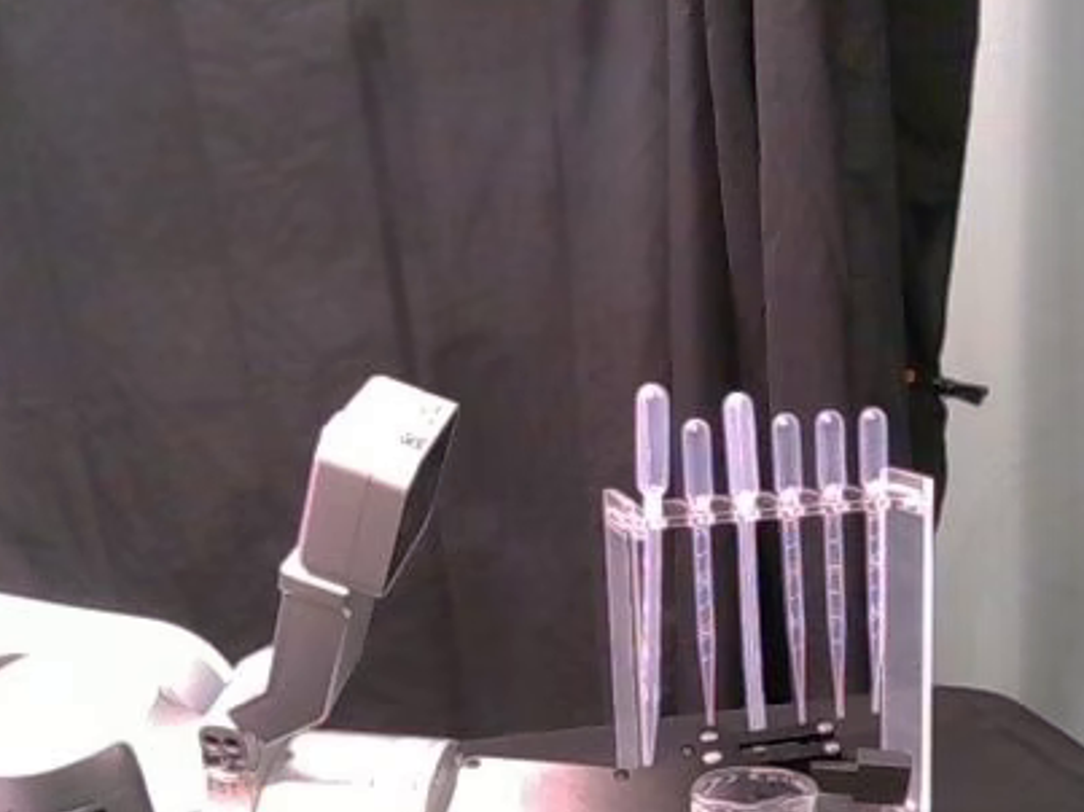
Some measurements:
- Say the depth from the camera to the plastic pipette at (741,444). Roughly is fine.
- 511 millimeters
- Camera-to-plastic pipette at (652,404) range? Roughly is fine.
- 486 millimeters
